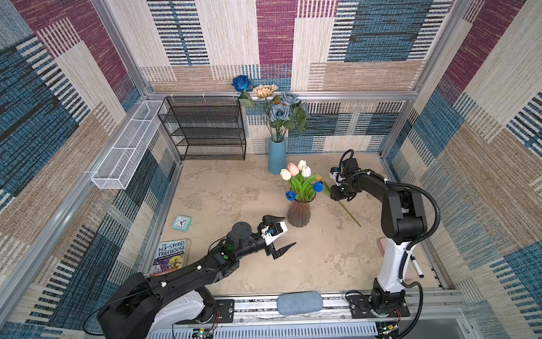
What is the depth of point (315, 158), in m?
1.260
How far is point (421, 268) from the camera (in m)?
0.831
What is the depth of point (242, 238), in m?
0.594
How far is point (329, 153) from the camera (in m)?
1.280
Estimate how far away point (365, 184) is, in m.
0.719
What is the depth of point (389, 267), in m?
0.613
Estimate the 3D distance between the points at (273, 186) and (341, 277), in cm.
50.9
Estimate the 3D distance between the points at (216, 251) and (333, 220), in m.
0.562
